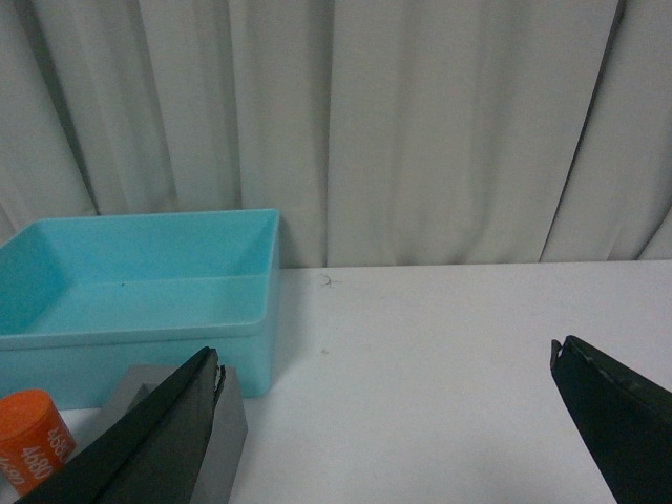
### Coming at the cylinder at pixel (33, 436) from the side nearest the gripper: is that from the right or left in the image?
(A) left (B) right
B

### On a round trip from its current spot to the cylinder at pixel (33, 436) and back, does the gripper's outbound leg head left in the camera view?
(A) yes (B) no
A

### Looking at this photo's reflection in a mirror, which side of the picture is the square-recess cube at pixel (227, 421) on, right or left?
(A) left (B) right
B

